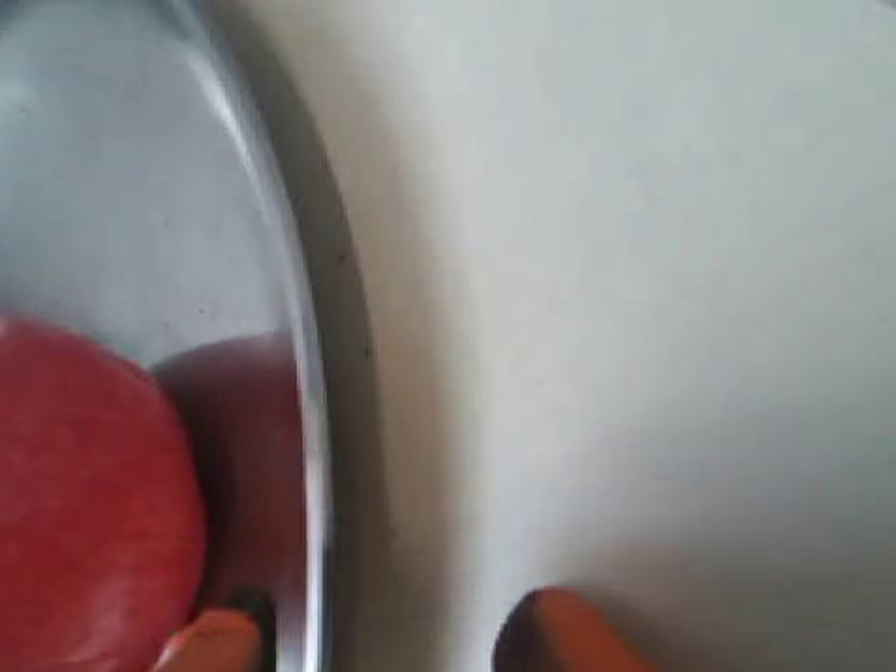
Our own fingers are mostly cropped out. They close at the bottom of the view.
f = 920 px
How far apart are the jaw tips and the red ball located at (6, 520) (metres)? 0.062
